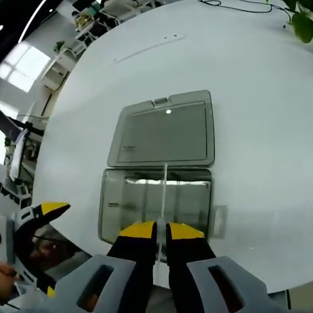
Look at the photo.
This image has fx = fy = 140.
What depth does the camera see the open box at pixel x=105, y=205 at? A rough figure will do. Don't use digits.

Two hundred nine millimetres

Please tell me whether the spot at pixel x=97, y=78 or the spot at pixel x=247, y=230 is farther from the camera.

The spot at pixel x=97, y=78

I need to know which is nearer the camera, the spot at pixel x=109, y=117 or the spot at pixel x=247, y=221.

The spot at pixel x=247, y=221

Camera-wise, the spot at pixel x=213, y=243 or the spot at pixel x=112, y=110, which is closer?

The spot at pixel x=213, y=243

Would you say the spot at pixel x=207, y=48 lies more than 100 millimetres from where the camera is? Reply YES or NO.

YES

